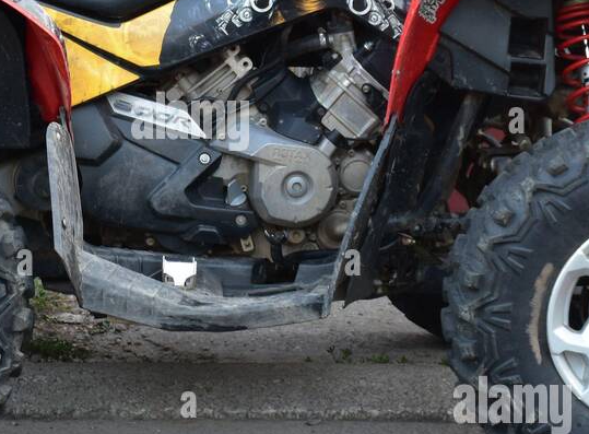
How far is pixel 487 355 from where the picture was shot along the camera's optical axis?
451 centimetres

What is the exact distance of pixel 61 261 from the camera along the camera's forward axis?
15.8ft

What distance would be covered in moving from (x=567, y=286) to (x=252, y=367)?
1.63 m

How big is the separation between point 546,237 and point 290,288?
78 centimetres

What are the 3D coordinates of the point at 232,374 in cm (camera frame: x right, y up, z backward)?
(-22, -55, -578)

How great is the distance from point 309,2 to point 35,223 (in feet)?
3.44

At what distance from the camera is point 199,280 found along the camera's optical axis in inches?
191

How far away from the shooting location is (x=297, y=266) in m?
4.95

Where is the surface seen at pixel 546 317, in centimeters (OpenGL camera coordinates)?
(68, -27, -454)

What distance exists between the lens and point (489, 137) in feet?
17.3

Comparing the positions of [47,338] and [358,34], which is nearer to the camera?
[358,34]

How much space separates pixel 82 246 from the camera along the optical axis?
15.4ft

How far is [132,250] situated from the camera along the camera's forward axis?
490cm

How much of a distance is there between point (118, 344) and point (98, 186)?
4.52 feet

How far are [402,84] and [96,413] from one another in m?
1.60

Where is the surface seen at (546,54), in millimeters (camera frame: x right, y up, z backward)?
(716, 463, -4728)

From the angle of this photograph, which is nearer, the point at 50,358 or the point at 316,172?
the point at 316,172

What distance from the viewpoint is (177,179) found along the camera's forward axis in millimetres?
4799

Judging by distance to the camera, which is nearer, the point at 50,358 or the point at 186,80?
the point at 186,80

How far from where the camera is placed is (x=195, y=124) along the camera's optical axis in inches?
191

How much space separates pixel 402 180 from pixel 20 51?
117cm
